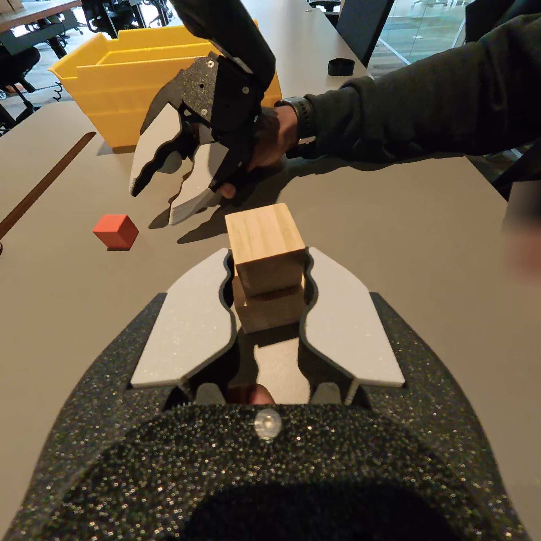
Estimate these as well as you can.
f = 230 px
depth of point (102, 230) relative to point (509, 441), how much more

3.4 inches.

Check the photo: how much farther is point (6, 228) than point (481, 385)?

4.4 inches.

the depth at point (469, 374)?

6.4 inches.

Depth to point (516, 464), please.

5.3 inches.

dist point (469, 374) to point (6, 228)?

19.2 inches.

Tell me how far into the scene point (287, 22) sits, measured from the camera.

40.2 inches.

How much distance lies between point (102, 230) and point (509, 441), point to point?

14.1 inches.

